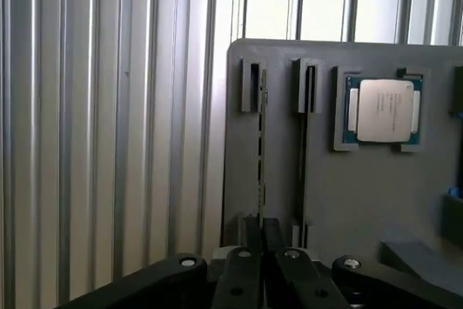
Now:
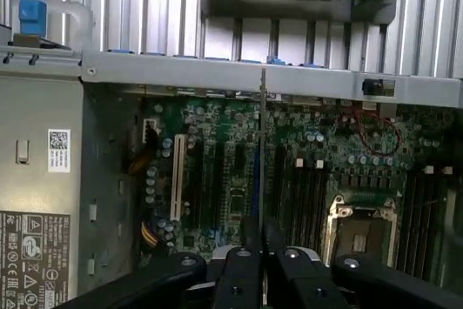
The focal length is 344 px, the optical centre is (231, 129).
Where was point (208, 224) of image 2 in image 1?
out of view
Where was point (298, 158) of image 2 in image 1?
out of view
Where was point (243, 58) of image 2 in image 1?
out of view
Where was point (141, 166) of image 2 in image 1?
out of view
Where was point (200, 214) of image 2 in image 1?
out of view
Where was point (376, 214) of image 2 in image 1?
out of view
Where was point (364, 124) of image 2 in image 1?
out of view
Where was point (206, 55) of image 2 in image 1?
out of view
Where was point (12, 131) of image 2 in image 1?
out of view
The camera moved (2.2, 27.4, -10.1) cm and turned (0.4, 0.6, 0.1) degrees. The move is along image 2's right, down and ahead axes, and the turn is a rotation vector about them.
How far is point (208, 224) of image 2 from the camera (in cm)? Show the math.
Same point in image 1: out of view, so can't triangulate
Depth ≈ 36.1 cm
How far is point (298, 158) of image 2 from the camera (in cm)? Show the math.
Same point in image 1: out of view, so can't triangulate
Depth ≈ 34.2 cm
